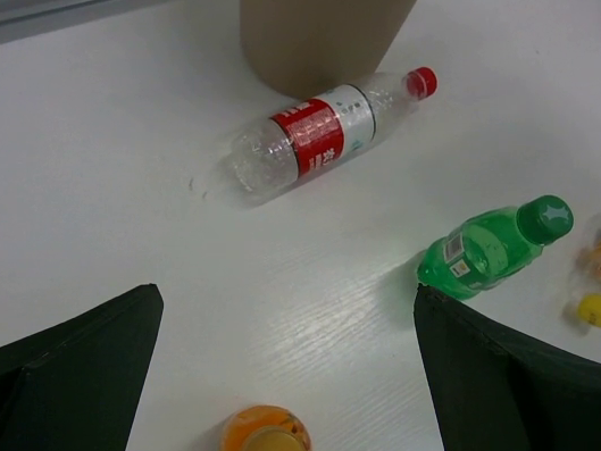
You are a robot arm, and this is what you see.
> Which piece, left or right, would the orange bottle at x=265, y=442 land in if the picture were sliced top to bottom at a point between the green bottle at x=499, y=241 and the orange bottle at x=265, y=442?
left
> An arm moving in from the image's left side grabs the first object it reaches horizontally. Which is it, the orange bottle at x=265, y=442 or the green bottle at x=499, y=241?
the orange bottle
